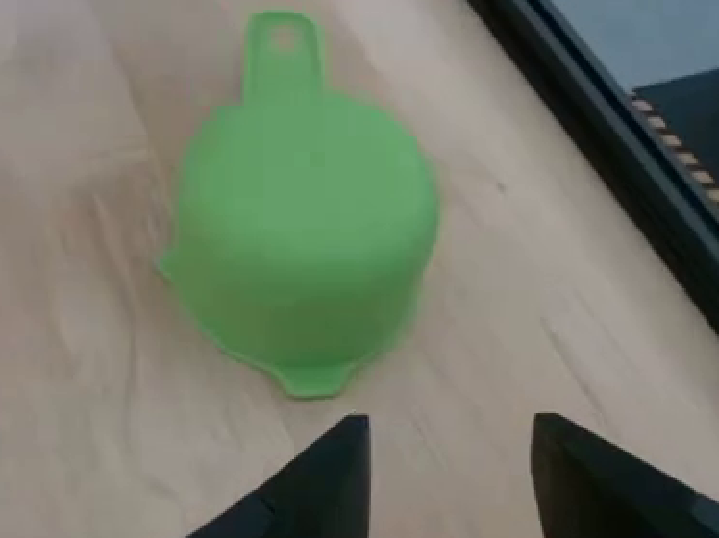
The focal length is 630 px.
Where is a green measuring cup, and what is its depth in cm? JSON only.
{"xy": [295, 260], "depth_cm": 15.0}
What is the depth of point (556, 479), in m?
0.094
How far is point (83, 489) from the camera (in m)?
0.154
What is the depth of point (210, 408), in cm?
17.0
